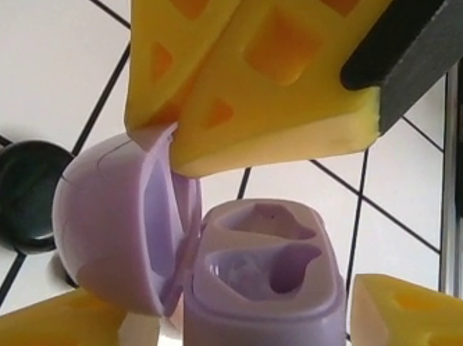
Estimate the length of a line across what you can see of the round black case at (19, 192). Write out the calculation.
Physical size ≈ 4.5 cm
Edge pixels: (8, 247), (30, 140)
Size in the image = sqrt((30 - 8)^2 + (247 - 140)^2) = 109 px
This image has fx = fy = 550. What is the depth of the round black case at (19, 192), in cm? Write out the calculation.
Depth = focal length * physical size / size in the image = 550 * 4.5 / 109 = 22.7 cm
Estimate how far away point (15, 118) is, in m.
0.26
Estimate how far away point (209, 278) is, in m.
0.07
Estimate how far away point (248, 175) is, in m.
0.34
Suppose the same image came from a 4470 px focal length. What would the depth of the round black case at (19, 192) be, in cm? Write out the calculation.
Depth = focal length * physical size / size in the image = 4470 * 4.5 / 109 = 184.5 cm
